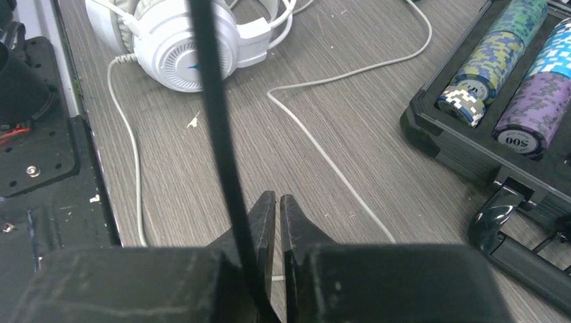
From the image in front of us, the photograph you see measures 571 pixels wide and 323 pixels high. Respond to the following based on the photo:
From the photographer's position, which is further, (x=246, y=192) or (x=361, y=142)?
(x=361, y=142)

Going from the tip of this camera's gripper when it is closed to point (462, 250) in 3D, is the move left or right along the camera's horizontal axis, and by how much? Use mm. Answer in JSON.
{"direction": "right", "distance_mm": 25}

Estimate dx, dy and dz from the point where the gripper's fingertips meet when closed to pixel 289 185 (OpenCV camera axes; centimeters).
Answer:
(1.1, 0.1, 12.8)

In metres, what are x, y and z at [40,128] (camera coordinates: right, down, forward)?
(-0.245, -0.037, 0.293)

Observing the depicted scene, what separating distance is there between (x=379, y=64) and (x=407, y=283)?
347 mm

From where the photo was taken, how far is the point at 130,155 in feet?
0.952

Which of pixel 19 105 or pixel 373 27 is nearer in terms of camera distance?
pixel 19 105

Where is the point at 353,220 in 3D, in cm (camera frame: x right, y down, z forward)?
(6.5, 5.0, 26.3)

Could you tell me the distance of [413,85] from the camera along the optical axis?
1.076 feet

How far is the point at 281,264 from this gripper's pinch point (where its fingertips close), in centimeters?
11.8

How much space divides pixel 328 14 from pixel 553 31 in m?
0.236

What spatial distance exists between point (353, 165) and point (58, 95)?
12.62 inches

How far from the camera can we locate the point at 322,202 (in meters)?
0.270

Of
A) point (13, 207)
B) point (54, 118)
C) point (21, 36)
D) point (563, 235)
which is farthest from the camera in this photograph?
point (21, 36)

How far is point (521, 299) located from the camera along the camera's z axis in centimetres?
23.5

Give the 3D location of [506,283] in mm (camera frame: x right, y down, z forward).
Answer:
(186, 99, 240)

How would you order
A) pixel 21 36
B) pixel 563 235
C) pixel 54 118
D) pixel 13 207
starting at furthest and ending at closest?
1. pixel 21 36
2. pixel 54 118
3. pixel 13 207
4. pixel 563 235

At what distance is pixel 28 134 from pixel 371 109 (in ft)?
1.159

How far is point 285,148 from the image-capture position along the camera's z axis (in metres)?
0.294

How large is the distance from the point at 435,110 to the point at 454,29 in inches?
7.45

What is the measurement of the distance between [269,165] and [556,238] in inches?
9.66

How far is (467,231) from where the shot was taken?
24.5 cm

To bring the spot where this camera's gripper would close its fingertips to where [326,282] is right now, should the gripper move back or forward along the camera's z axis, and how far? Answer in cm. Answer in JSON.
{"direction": "back", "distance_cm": 11.7}

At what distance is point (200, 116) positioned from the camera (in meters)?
0.311

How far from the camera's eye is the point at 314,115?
1.019 feet

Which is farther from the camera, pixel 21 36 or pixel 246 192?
pixel 21 36

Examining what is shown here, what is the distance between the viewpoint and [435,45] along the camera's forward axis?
0.355m
